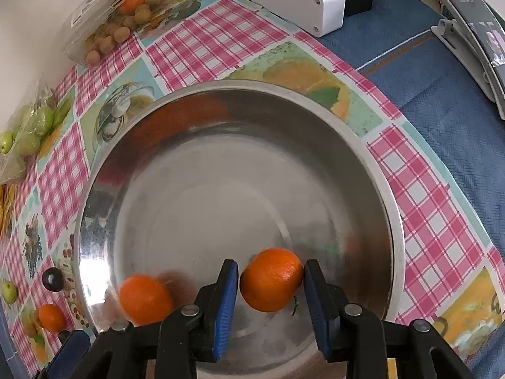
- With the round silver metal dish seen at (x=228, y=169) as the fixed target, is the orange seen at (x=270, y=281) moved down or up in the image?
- Up
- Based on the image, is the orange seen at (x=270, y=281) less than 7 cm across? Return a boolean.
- True
